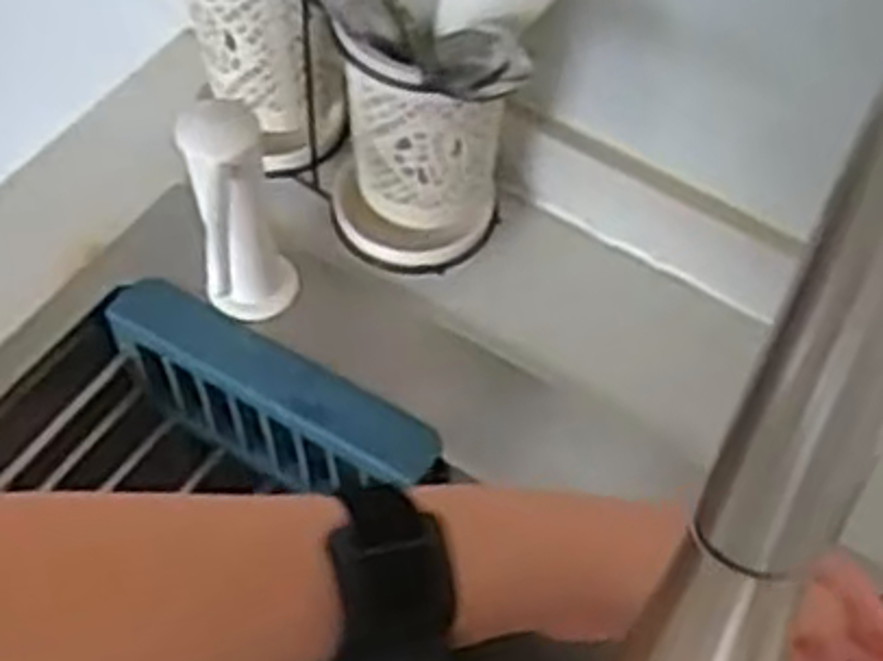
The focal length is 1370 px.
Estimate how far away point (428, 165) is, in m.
0.646
